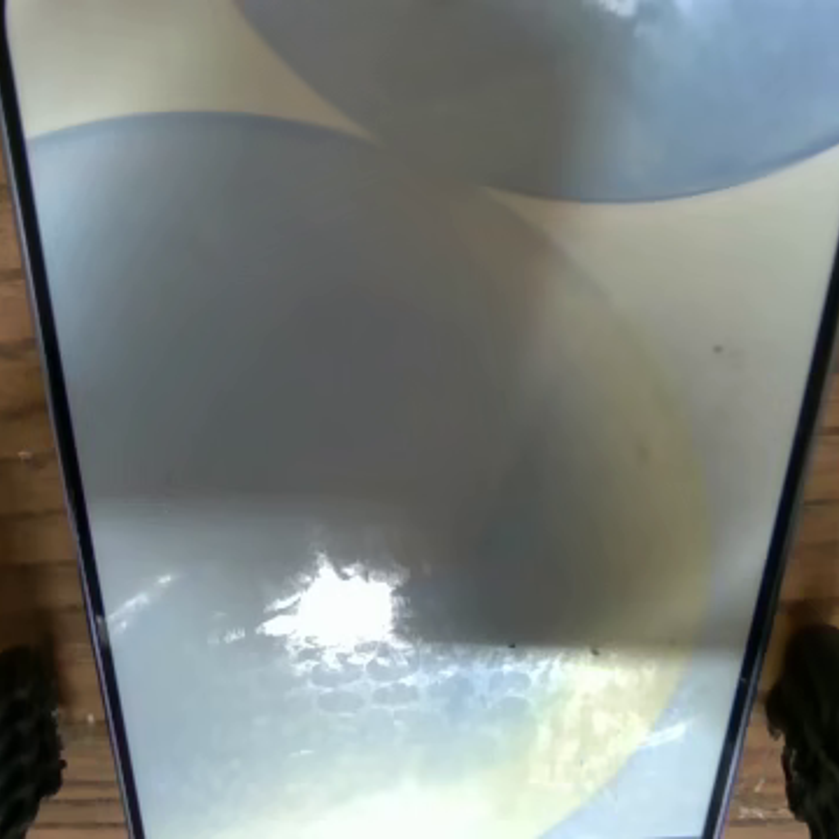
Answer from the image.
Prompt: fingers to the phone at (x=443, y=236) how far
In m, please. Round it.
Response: About 0.06 m

